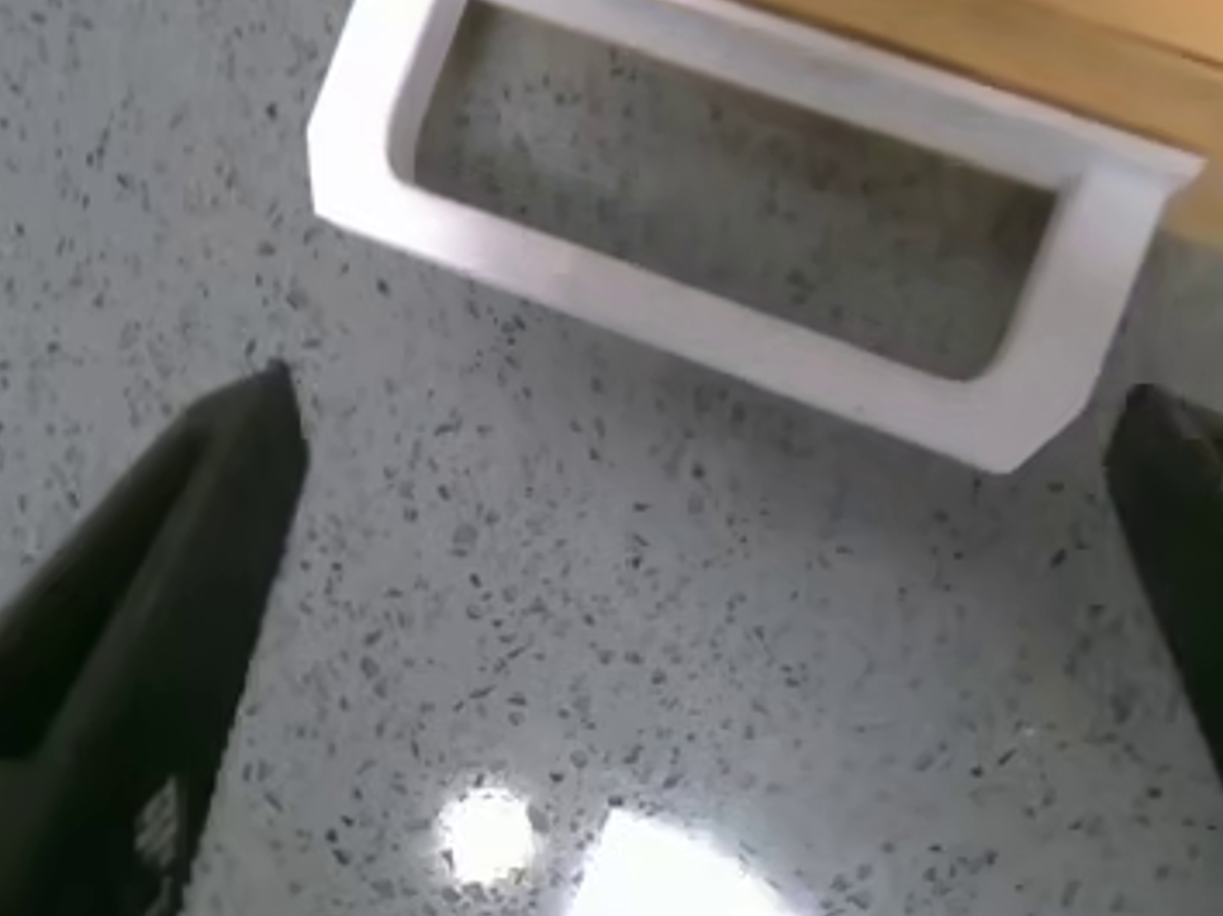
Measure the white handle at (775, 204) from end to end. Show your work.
True size ≈ 14.5 cm
Edge pixels: (337, 55), (1118, 322)
Apparent size = √((1118 - 337)² + (322 - 55)²) = 825 px
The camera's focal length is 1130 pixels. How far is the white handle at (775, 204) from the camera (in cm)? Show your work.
Depth = focal length · true size / apparent size = 1130 · 14.5 / 825 = 19.9 cm
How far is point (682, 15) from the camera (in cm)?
18.8
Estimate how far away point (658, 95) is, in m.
0.241
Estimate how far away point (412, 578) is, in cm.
24.5
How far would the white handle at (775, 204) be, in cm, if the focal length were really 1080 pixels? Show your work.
Depth = focal length · true size / apparent size = 1080 · 14.5 / 825 = 19.0 cm
